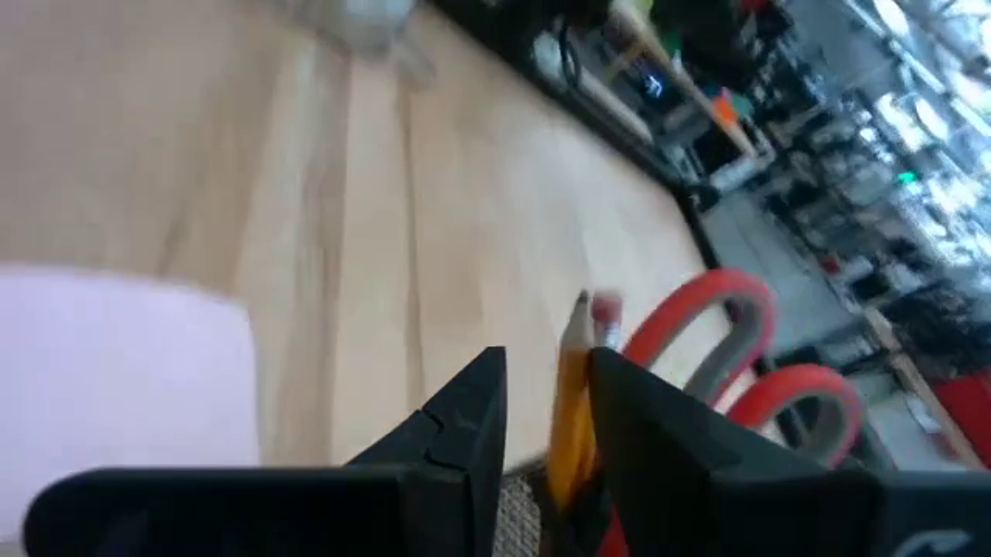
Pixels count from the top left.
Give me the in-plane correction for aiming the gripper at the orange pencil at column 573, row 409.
0.6 centimeters to the right, then 1.0 centimeters down
